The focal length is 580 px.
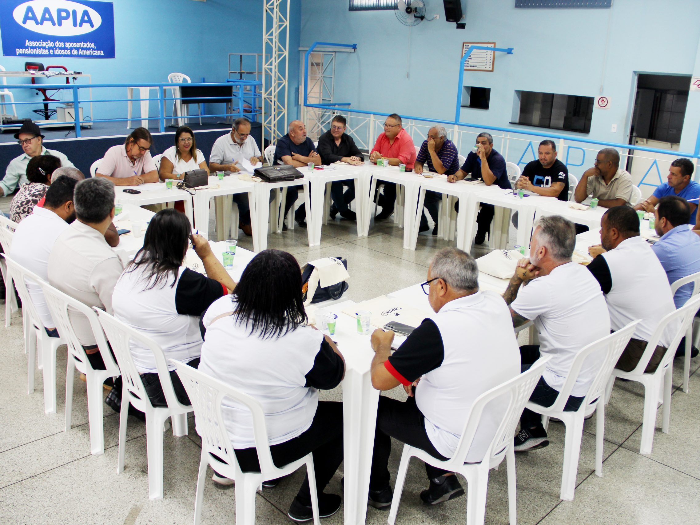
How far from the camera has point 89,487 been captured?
236 centimetres

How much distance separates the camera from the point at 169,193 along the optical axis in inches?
182

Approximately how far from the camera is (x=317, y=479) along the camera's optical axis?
220cm

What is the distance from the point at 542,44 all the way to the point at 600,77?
1.07 m

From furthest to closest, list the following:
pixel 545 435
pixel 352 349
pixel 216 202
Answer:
pixel 216 202 → pixel 545 435 → pixel 352 349

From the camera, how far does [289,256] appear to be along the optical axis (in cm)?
189

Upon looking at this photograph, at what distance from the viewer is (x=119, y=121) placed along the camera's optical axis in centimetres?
1060

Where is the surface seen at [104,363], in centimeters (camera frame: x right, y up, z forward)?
(-108, -44, 255)

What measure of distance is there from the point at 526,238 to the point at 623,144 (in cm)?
351

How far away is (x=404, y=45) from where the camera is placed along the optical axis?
10735mm

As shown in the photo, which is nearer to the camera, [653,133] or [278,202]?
[278,202]

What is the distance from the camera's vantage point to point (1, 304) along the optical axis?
4093 millimetres

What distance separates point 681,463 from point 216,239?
4346 millimetres

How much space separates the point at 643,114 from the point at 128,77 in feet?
28.9

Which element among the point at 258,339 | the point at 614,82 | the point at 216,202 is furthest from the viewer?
the point at 614,82

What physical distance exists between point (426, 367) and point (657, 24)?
25.5 feet

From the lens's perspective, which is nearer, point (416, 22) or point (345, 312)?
point (345, 312)

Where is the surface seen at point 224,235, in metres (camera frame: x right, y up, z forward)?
(-1.22, 0.26, 5.64)

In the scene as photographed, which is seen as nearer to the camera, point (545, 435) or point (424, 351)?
point (424, 351)

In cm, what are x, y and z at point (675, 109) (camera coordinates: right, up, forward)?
(496, 234, 876)

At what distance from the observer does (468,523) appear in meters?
2.01

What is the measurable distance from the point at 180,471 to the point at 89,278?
92 cm

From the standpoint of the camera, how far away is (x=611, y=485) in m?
2.52
